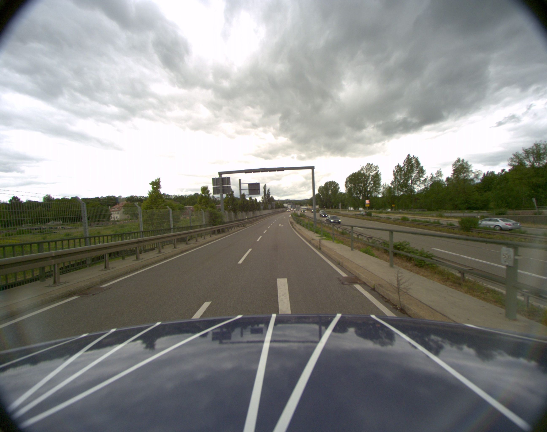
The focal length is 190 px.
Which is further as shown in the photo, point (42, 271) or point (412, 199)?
point (412, 199)

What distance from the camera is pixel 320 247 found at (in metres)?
8.62

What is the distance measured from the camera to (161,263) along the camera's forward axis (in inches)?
299

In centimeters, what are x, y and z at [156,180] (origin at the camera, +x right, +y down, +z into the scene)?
(-743, -235, 1205)

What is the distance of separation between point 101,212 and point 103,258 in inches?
80.4

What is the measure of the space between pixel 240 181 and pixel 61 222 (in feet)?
114

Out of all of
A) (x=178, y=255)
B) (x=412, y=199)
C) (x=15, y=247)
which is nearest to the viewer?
(x=15, y=247)

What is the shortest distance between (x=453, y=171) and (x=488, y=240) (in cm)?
4524

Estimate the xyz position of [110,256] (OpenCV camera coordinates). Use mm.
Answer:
(-5033, 1187, 5905)

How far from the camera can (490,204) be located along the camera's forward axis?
4875 cm

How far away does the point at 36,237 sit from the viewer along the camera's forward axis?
4.93 meters

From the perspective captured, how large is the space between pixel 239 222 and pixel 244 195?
38.0 feet

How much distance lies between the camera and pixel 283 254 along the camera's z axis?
29.6 ft

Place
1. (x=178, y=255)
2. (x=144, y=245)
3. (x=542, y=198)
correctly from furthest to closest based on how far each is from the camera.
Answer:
(x=542, y=198) → (x=178, y=255) → (x=144, y=245)

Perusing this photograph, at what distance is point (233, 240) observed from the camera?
14.2 metres

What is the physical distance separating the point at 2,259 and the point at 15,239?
0.51 meters

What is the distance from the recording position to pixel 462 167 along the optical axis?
48.4 metres

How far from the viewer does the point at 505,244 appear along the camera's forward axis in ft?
52.0

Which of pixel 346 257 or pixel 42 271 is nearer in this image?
pixel 42 271

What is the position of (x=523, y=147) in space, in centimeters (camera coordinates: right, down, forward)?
(4731, -1334, 3658)

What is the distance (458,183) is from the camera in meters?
52.7

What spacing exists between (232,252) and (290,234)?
359 inches

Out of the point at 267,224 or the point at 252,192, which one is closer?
the point at 267,224
